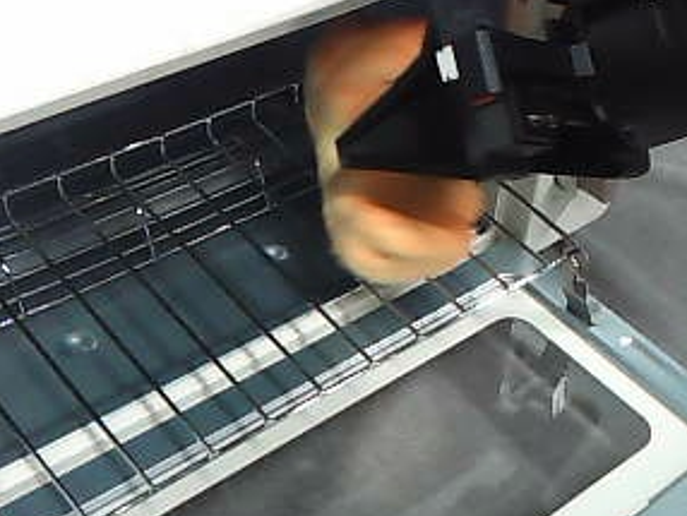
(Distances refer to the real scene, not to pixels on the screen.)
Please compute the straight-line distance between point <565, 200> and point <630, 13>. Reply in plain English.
distance from point <565, 200> to point <630, 13> is roughly 0.181 m
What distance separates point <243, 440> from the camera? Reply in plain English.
Point <243, 440> sits 0.432 m from the camera.
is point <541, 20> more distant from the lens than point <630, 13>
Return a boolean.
True
